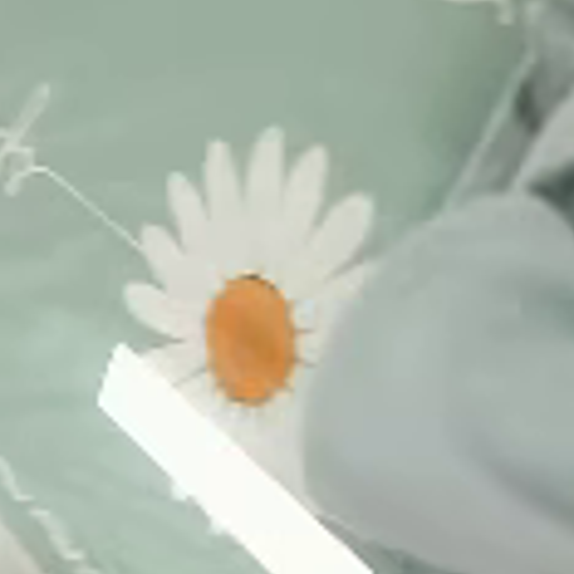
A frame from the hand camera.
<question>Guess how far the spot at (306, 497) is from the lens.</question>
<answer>roughly 13.4 in</answer>
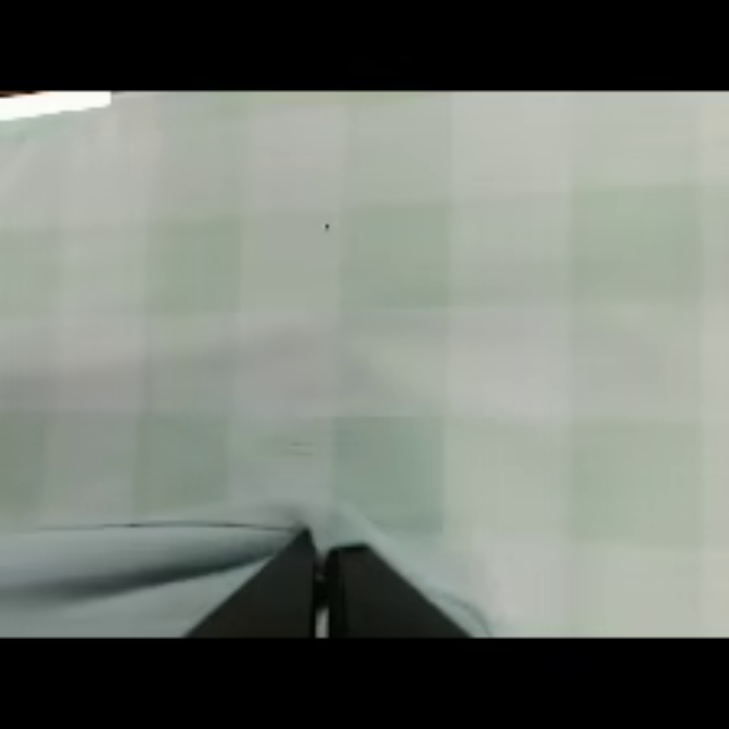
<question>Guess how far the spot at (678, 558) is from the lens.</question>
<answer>roughly 9.2 in</answer>
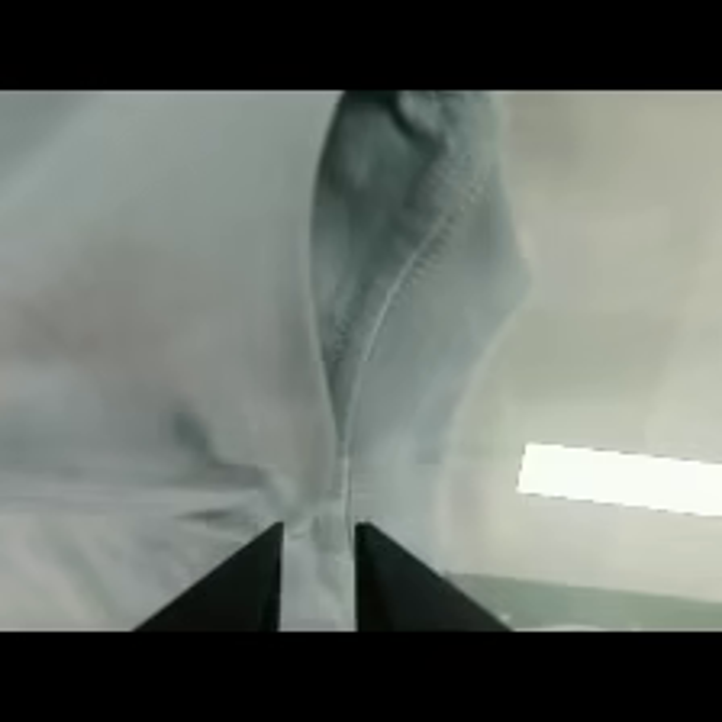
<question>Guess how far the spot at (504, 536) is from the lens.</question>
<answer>roughly 8.3 in</answer>
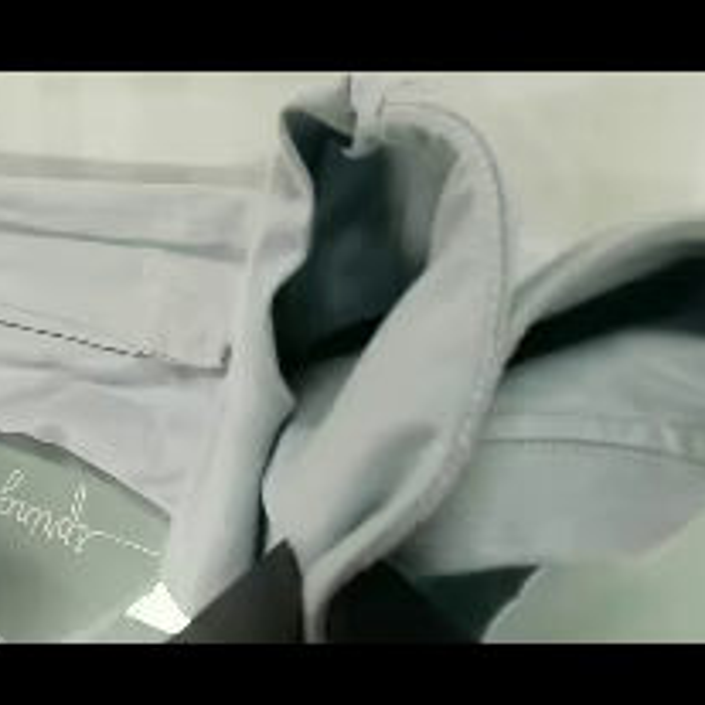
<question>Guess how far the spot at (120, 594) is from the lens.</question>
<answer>roughly 18.6 in</answer>
